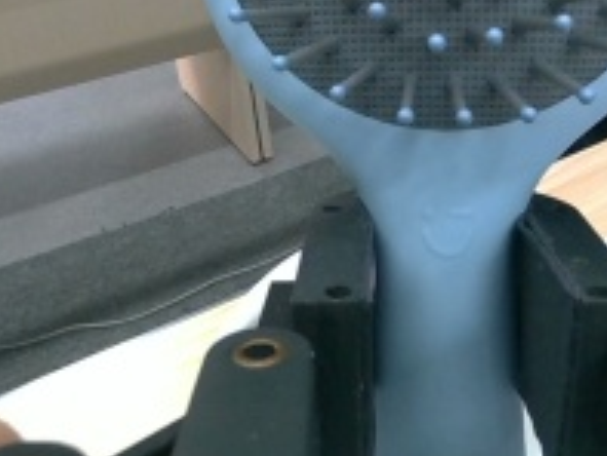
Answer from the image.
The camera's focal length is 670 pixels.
Q: distance from camera to the brush handle (millimetres)?
A: 92
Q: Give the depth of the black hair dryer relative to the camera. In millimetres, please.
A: Not in the image
Q: Pixel (469, 26) is how far from the camera (millimetres)?
A: 83
